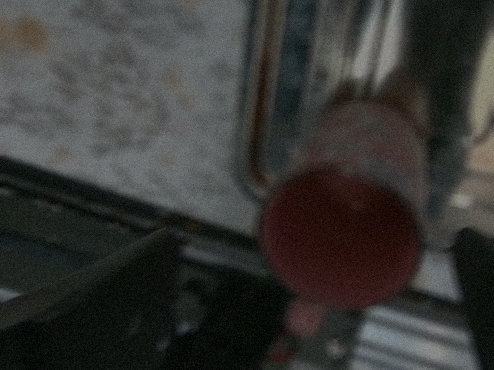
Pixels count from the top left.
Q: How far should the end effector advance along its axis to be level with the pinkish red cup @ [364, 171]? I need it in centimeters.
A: roughly 6.4 cm
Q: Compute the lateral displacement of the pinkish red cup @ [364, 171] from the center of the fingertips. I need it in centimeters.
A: 2.3 cm right
